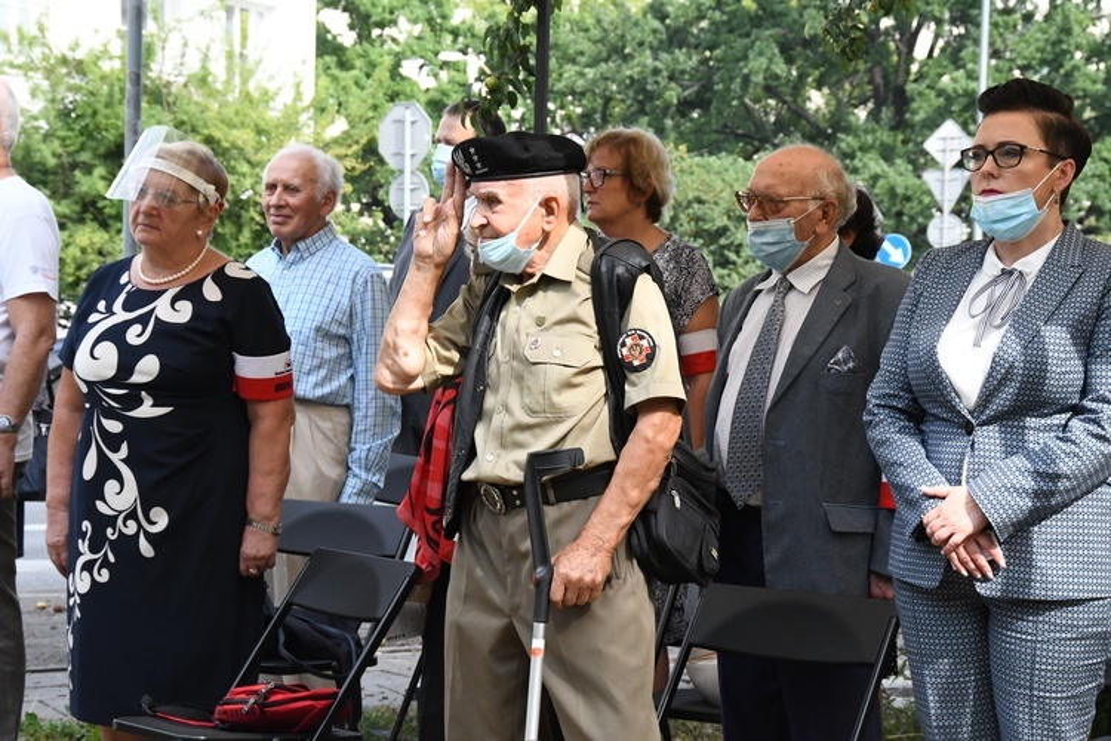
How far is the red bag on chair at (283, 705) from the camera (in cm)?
449.2
